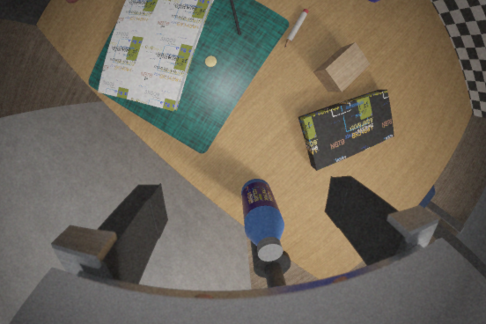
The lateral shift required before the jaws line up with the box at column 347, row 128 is 19.6 centimetres to the right.
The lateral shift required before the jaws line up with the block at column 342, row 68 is 16.6 centimetres to the right.
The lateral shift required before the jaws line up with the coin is 3.8 centimetres to the left.
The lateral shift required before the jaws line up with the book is 12.6 centimetres to the left.
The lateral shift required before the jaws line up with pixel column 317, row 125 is 13.5 centimetres to the right.
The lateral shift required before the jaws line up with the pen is 10.5 centimetres to the right.
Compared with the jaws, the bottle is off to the right.
